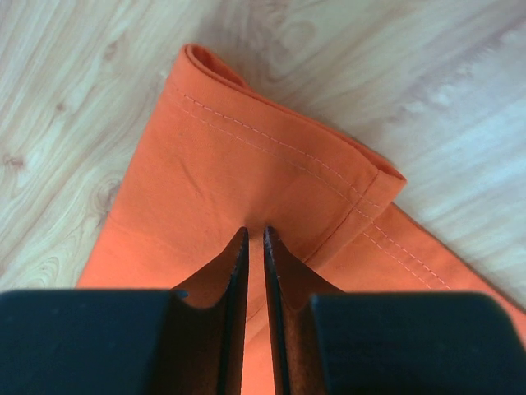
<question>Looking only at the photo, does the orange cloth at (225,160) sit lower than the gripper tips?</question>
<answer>No.</answer>
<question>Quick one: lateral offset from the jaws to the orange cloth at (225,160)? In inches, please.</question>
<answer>0.6 inches to the left.</answer>
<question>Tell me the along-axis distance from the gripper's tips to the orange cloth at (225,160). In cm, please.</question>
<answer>2.3 centimeters.</answer>
